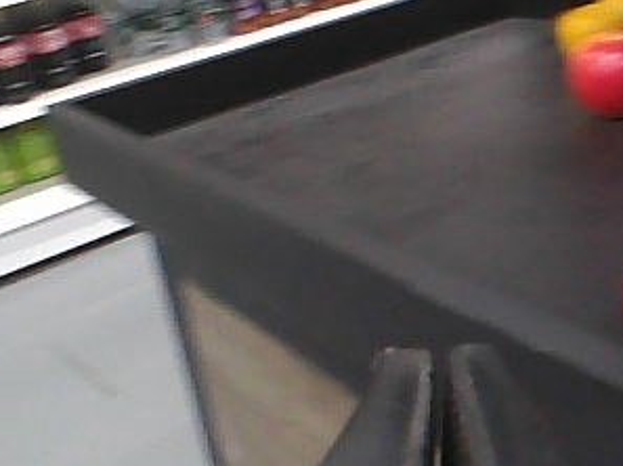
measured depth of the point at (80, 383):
224.4cm
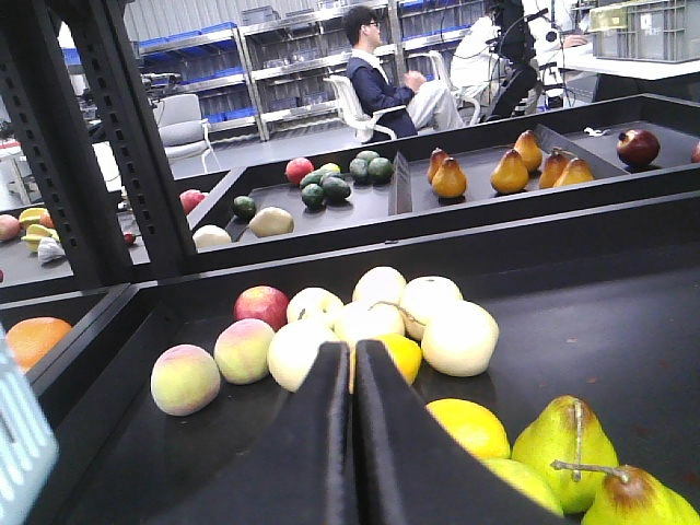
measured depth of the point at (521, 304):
71.6cm
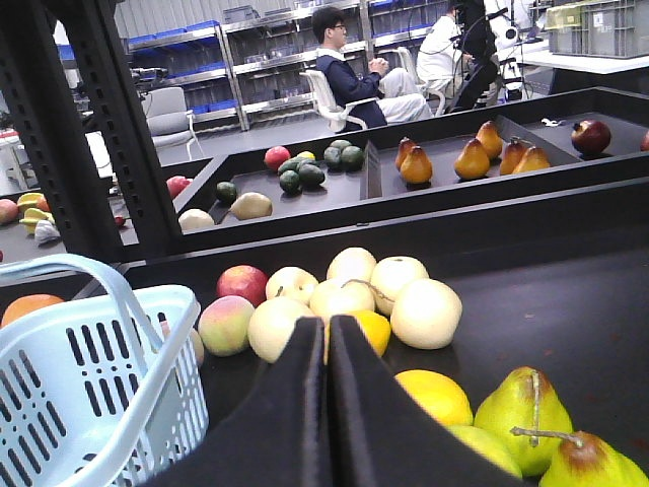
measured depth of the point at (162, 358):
39.7cm
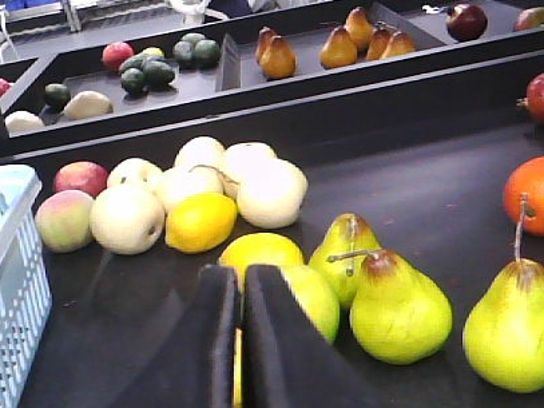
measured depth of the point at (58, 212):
79.2cm
